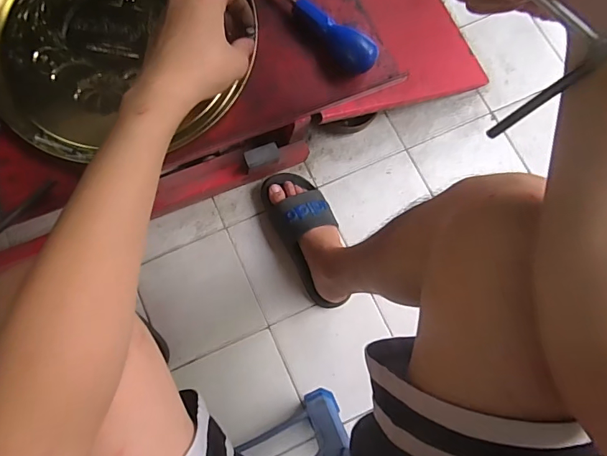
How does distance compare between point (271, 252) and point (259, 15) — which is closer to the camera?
point (259, 15)

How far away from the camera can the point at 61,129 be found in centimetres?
36.1

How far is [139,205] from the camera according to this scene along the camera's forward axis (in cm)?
28.4

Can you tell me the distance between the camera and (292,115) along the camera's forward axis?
41.0cm

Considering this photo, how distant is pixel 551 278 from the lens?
32.5 centimetres

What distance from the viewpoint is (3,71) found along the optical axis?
1.170 ft

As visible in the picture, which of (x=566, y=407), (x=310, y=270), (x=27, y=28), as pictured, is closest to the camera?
(x=566, y=407)

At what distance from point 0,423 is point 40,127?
0.252m

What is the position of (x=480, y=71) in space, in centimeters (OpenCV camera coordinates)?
(34.7, -32.0, 93.9)

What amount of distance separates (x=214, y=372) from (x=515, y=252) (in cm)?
59.5

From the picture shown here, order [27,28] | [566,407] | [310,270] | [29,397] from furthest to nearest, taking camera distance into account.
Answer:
[310,270], [27,28], [566,407], [29,397]

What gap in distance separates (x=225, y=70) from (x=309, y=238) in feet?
1.564

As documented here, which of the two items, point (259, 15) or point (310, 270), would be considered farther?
point (310, 270)

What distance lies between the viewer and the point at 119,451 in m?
0.308

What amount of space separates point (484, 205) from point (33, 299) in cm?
33.1

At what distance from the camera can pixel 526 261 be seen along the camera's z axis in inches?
13.35

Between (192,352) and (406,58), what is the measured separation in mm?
659

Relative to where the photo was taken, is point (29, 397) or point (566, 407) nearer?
point (29, 397)

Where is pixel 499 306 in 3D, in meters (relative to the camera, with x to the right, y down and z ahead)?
(0.138, 0.055, 0.358)

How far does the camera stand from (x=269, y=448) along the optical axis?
783 mm

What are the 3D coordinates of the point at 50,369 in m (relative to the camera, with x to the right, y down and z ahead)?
(-0.142, 0.079, 0.231)

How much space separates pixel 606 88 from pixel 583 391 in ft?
0.607

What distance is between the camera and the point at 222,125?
0.394 m
